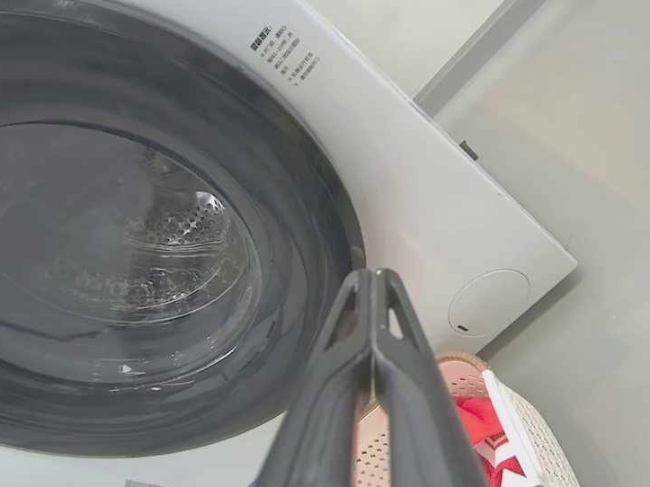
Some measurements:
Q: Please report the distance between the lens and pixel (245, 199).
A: 0.41 m
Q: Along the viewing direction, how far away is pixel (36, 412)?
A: 0.52 m
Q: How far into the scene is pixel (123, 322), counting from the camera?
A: 0.54 m
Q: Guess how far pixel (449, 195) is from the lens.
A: 0.46 m
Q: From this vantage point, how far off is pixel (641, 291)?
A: 0.47 m
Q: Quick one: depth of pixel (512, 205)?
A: 0.48 m
